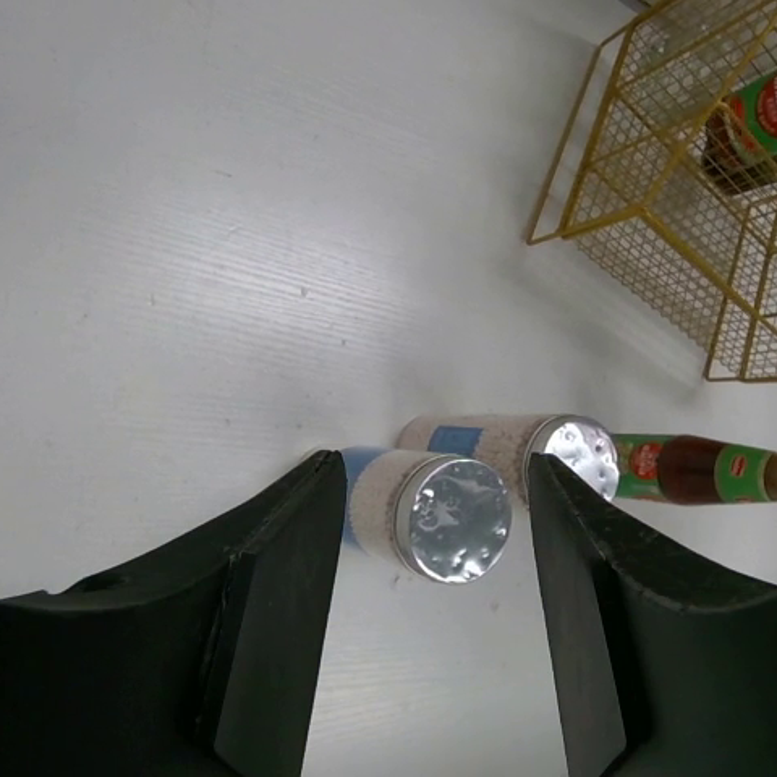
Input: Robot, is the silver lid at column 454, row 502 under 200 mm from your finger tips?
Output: Yes.
